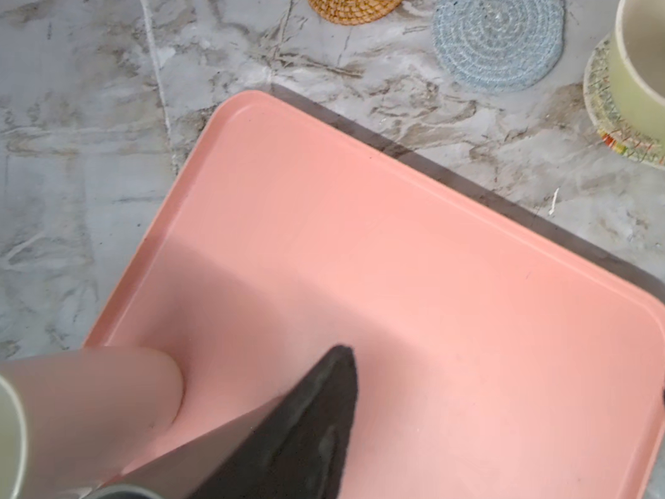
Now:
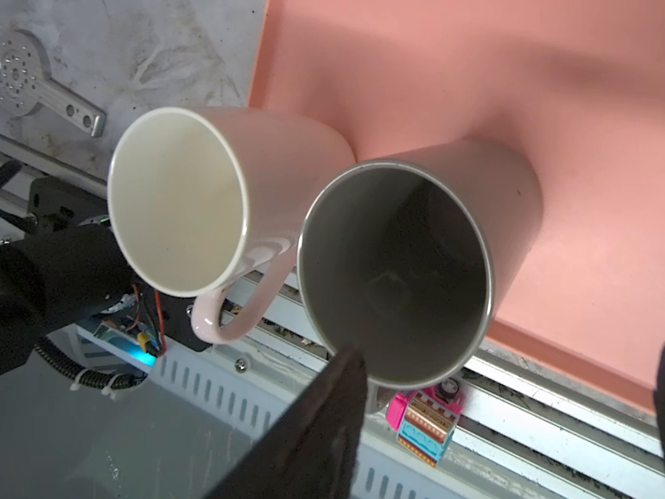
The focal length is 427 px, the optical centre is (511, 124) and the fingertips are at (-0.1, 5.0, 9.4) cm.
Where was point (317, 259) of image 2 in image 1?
out of view
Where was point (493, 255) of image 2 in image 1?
out of view
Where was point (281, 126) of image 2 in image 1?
[111, 366]
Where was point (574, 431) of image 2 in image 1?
out of view
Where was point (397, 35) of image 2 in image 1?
[254, 281]
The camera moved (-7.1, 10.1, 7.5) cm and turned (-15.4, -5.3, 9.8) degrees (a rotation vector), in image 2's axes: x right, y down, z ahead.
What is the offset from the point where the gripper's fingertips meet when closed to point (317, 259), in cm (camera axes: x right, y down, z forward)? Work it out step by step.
Match in image 1: out of view, so can't triangulate
Depth by eye ≈ 17.1 cm
Right of the camera ≈ -7.8 cm
Down from the camera ≈ 5.1 cm
Offset = (right, down, depth) − fingertips = (-7.8, 5.1, 17.1) − (-0.1, 5.0, 9.4) = (-7.7, 0.1, 7.7) cm
If I closed now, would that point be between the fingertips? no
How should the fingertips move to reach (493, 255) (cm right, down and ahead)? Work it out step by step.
Match in image 1: out of view, so can't triangulate
Depth by eye ≈ 14.8 cm
Right of the camera ≈ -0.6 cm
Down from the camera ≈ 4.3 cm
Offset = (right, down, depth) − fingertips = (-0.6, 4.3, 14.8) − (-0.1, 5.0, 9.4) = (-0.5, -0.7, 5.4) cm
If I closed now, would that point be between the fingertips? no
